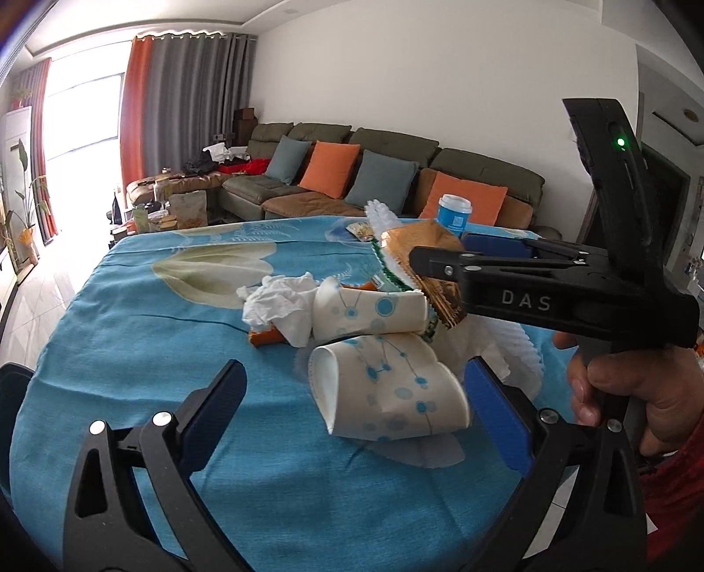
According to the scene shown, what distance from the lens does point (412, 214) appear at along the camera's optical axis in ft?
5.20

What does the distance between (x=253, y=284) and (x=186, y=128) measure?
12.200ft

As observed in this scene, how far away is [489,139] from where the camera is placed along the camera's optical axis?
56.63 inches

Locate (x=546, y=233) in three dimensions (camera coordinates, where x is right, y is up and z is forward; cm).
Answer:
(108.8, 28.6, 123.6)

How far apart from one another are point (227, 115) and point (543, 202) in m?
3.79

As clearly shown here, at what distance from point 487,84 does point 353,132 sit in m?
1.17

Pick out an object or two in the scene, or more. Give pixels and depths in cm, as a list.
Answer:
- blue tablecloth (144, 351): 16.1 cm

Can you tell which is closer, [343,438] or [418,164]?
[343,438]

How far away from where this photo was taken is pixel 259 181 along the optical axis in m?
2.01

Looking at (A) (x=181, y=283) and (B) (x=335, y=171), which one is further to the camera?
(B) (x=335, y=171)

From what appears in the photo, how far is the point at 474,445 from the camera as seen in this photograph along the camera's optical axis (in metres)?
0.14

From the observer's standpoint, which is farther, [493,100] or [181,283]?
[493,100]

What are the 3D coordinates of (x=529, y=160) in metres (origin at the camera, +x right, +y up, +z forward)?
(1.106, 0.778, 1.311)

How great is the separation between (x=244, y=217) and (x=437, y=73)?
1829 millimetres

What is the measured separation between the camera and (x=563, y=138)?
3.613 feet

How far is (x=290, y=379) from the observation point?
0.572ft

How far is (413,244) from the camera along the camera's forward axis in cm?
16.0

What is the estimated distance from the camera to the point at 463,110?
146.6 cm
